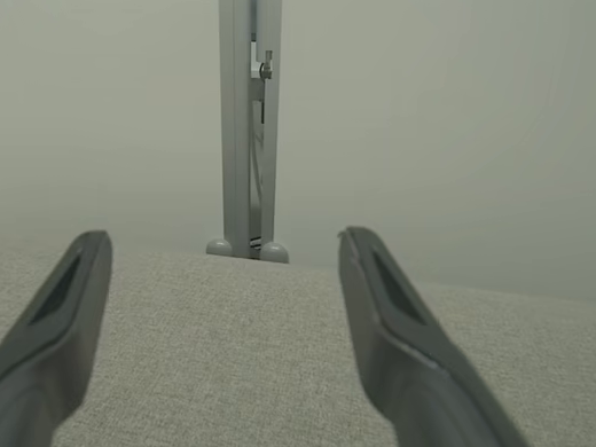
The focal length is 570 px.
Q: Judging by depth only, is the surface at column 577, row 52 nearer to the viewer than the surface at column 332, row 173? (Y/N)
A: Y
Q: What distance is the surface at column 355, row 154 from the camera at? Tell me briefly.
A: Maybe 28 in.
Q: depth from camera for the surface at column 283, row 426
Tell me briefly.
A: That's 12 in.
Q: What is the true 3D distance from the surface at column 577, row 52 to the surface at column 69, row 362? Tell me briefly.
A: About 26 in, straight-line.
